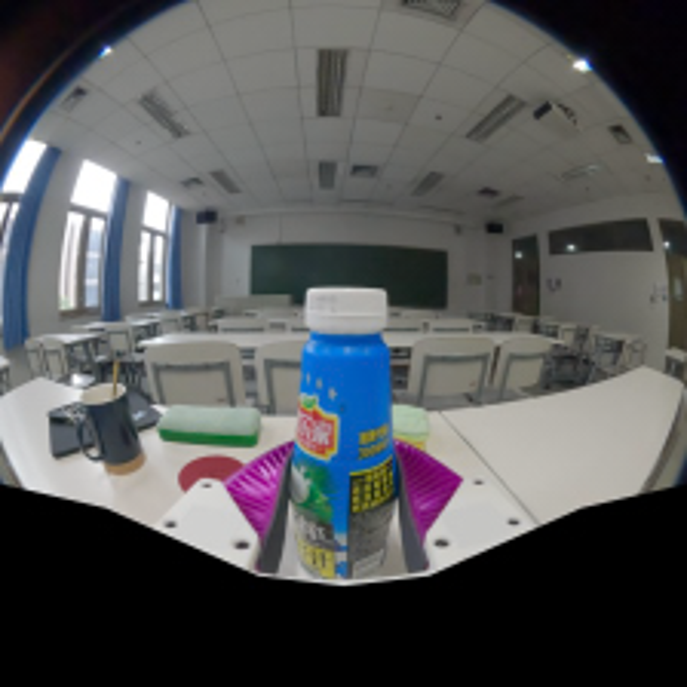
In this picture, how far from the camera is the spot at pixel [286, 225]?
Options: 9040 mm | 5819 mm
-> 5819 mm
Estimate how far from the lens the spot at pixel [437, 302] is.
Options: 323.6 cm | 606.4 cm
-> 606.4 cm
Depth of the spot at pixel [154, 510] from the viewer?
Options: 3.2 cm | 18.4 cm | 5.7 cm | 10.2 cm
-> 18.4 cm
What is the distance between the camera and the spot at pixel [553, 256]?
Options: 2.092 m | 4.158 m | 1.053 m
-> 4.158 m
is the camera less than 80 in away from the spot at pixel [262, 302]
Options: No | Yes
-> No
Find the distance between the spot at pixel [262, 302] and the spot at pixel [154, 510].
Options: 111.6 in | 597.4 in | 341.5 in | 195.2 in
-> 195.2 in
